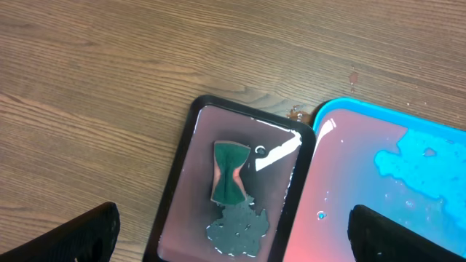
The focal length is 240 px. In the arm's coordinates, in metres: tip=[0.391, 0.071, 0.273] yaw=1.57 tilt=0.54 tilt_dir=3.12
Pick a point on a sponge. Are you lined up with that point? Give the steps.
Sponge: at (231, 171)
Going straight down, the gripper lands at: (230, 168)
Gap right in the image ≈ 0.000 m
Gap up in the image ≈ -0.004 m
Image right, in the arm's axes = (cos(yaw), sin(yaw)) = (cos(1.57), sin(1.57)) = (0.001, 1.000)
Image up, in the arm's axes = (-sin(yaw), cos(yaw)) = (-1.000, 0.001)
Move = gap right × image right + gap up × image up = 0.000 × (0.001, 1.000) + (-0.004) × (-1.000, 0.001) = (0.004, 0.000) m
Goal = tip + move = (0.391, 0.071) + (0.004, 0.000) = (0.395, 0.071) m
Distance to move = √(0.004² + 0.000²) = 0.004 m
Lined up (within 0.02 m)? 0.004 < 0.02, so yes
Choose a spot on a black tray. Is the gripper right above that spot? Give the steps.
Black tray: at (182, 181)
Going straight down, the gripper lands at: (230, 168)
Gap right in the image ≈ -0.076 m
Gap up in the image ≈ -0.022 m
Image right, in the arm's axes = (cos(yaw), sin(yaw)) = (cos(1.57), sin(1.57)) = (0.001, 1.000)
Image up, in the arm's axes = (-sin(yaw), cos(yaw)) = (-1.000, 0.001)
Move = gap right × image right + gap up × image up = -0.076 × (0.001, 1.000) + (-0.022) × (-1.000, 0.001) = (0.022, -0.076) m
Goal = tip + move = (0.391, 0.071) + (0.022, -0.076) = (0.413, -0.005) m
Distance to move = √(0.022² + (-0.076)²) = 0.079 m
Lined up (within 0.02 m)? 0.079 ≥ 0.02, so no
